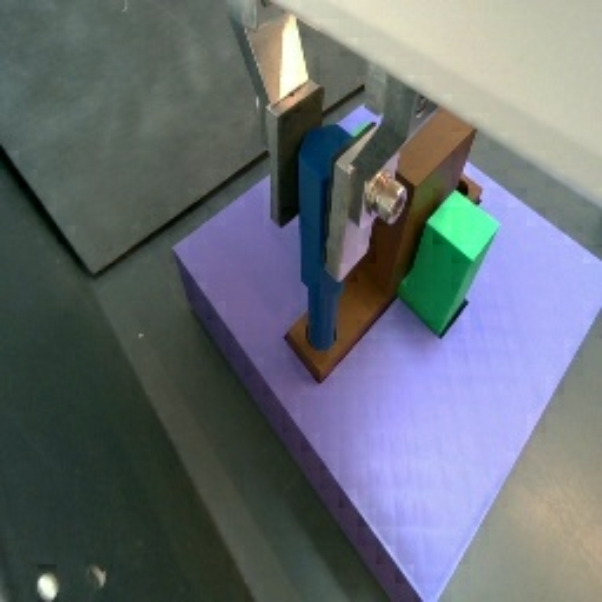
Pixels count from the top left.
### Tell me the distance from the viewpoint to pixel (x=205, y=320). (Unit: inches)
The camera is 11.2 in from pixel (x=205, y=320).

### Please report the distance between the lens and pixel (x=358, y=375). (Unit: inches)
8.8 in.

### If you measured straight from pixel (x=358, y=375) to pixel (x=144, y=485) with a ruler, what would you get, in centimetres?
Roughly 12.9 cm in a straight line.

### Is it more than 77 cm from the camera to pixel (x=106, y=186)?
Nope

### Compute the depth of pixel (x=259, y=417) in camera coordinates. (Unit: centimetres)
26.8 cm, roughly.

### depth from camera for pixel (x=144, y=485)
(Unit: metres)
It's 0.195 m away.

